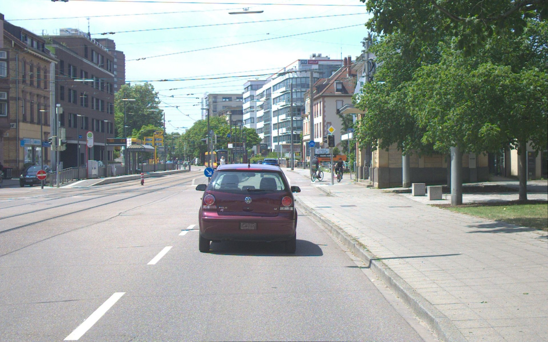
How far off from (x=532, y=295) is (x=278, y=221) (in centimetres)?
574

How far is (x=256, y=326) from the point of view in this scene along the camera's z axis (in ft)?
30.0

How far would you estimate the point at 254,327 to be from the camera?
9.03 metres

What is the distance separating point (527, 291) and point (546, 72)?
18503 mm

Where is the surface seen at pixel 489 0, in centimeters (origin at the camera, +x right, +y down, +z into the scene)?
(426, -325, 1917)

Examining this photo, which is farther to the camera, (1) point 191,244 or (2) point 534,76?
(2) point 534,76

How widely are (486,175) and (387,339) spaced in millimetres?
41394

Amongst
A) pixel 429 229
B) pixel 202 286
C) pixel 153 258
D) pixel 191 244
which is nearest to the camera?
pixel 202 286

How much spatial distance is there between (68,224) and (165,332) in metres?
17.0

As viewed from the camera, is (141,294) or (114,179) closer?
(141,294)

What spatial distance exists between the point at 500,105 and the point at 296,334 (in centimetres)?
2125

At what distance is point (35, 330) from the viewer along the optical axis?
29.1 feet

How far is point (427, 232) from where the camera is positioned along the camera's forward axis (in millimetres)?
19228

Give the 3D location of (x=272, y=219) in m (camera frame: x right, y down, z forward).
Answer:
(0.01, 0.81, 15.33)

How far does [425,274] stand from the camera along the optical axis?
40.6 feet

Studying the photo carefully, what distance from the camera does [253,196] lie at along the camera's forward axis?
607 inches

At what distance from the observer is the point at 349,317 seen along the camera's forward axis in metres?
9.66

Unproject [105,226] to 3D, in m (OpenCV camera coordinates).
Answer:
(-3.98, 1.40, 23.38)

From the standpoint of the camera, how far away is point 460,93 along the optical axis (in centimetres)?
2952

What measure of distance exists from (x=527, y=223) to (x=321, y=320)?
12.1 metres

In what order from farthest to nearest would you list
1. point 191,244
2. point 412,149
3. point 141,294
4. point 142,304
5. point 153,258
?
point 412,149, point 191,244, point 153,258, point 141,294, point 142,304

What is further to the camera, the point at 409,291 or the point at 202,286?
the point at 202,286

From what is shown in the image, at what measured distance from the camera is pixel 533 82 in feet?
91.8
